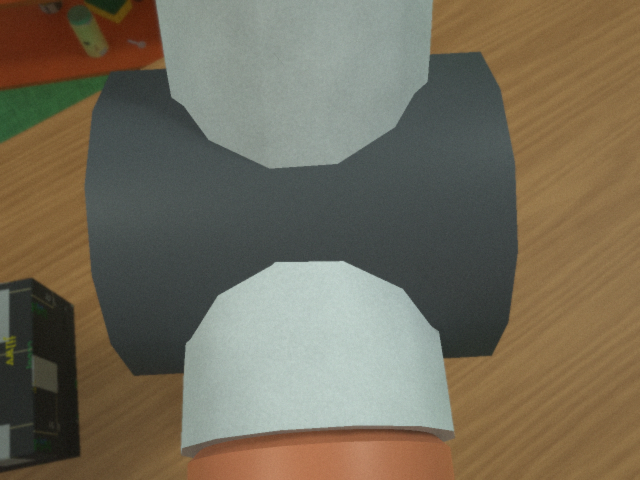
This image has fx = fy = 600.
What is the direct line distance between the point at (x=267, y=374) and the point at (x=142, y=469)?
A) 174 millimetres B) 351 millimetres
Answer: B) 351 millimetres
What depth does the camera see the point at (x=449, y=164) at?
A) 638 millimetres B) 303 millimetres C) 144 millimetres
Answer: C) 144 millimetres
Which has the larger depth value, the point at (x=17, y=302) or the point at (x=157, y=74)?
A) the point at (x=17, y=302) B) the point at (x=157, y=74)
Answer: A) the point at (x=17, y=302)
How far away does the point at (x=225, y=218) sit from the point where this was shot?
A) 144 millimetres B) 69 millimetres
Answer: A) 144 millimetres
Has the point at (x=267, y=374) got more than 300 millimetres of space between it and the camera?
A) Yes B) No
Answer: B) No
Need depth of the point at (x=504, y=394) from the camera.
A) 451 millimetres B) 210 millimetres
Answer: A) 451 millimetres
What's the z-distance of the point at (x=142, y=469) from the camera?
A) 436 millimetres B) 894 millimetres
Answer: A) 436 millimetres
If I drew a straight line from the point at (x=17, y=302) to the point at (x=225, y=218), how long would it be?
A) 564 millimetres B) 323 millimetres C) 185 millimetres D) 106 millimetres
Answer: B) 323 millimetres
